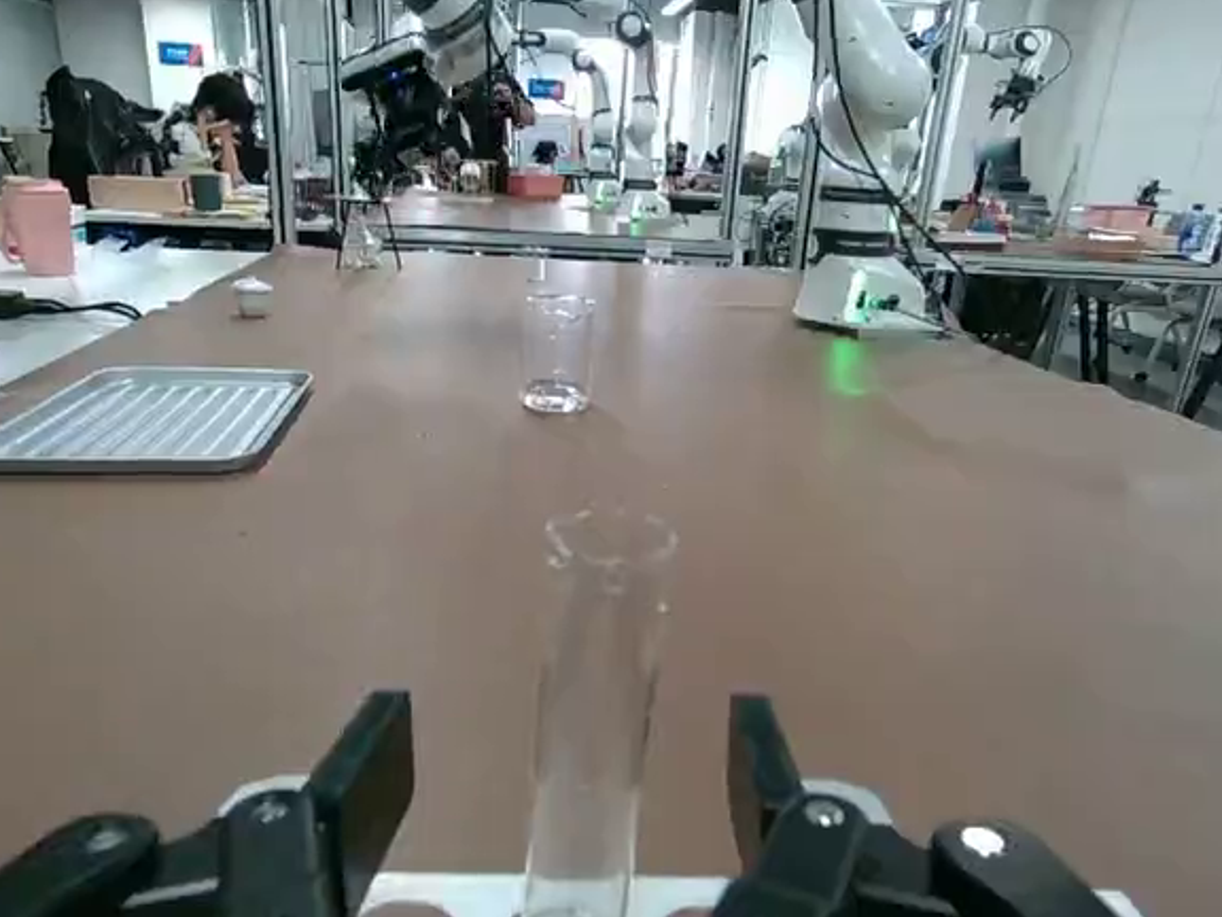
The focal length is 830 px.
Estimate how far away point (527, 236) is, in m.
2.485
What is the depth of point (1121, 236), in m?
2.979
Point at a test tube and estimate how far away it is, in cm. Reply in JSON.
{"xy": [609, 552], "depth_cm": 11.2}
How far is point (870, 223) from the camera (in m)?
1.229
